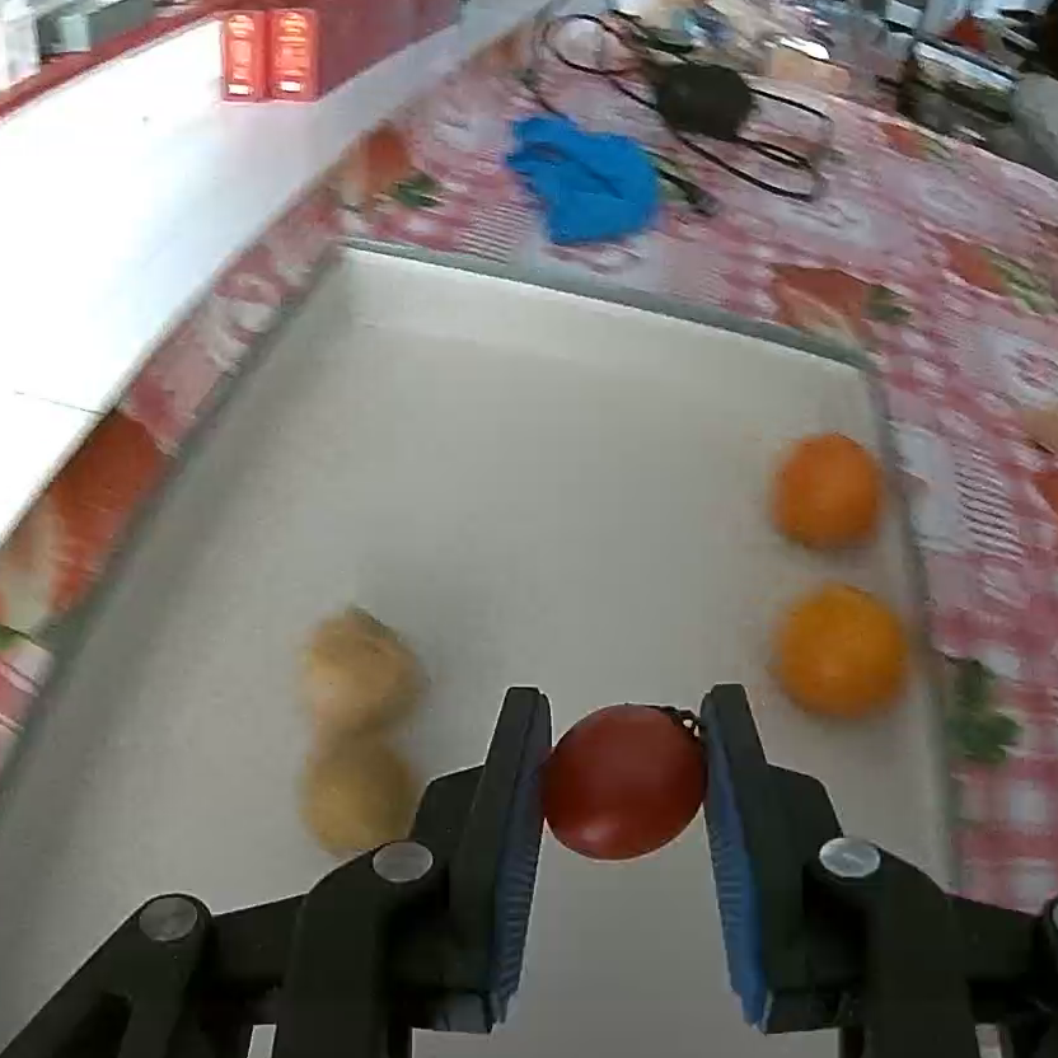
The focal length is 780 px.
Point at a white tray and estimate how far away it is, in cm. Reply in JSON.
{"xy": [529, 477], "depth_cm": 24.9}
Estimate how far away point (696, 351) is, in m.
0.288
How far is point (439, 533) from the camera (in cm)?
22.7
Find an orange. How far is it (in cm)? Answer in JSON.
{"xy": [841, 649], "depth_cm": 19.2}
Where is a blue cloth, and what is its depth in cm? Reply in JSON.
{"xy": [593, 185], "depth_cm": 39.3}
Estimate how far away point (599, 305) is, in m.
0.281
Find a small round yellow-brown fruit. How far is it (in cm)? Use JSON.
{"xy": [360, 792], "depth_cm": 14.9}
